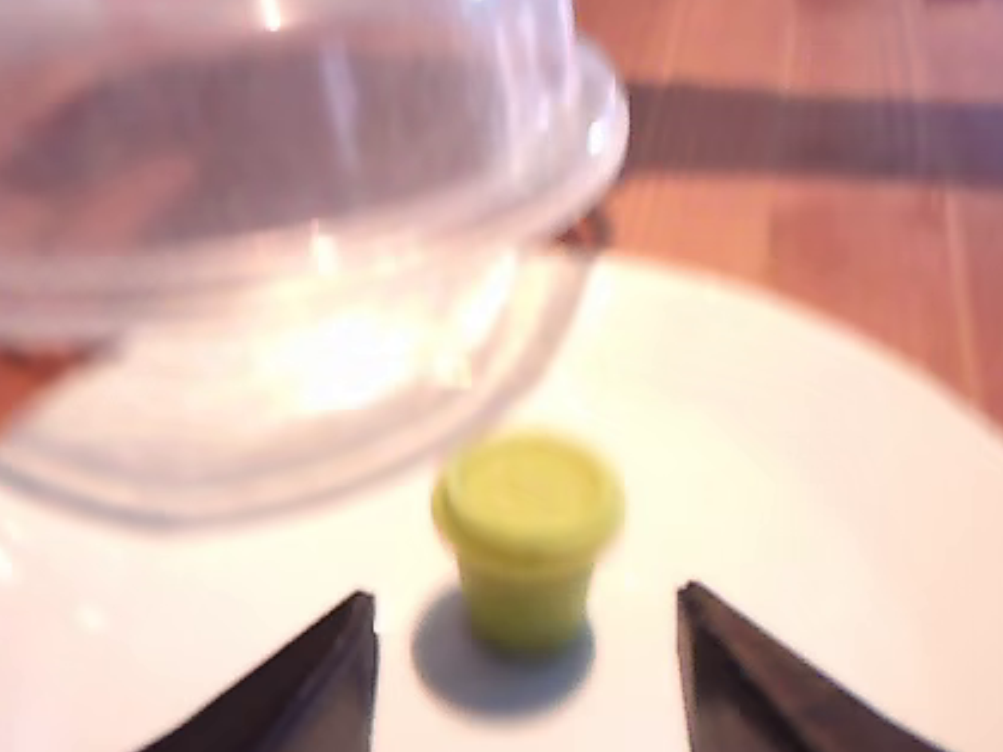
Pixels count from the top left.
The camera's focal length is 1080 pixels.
* **the capsule span:** 4 centimetres.
* **nearer to lens (the plate / the capsule):** The capsule.
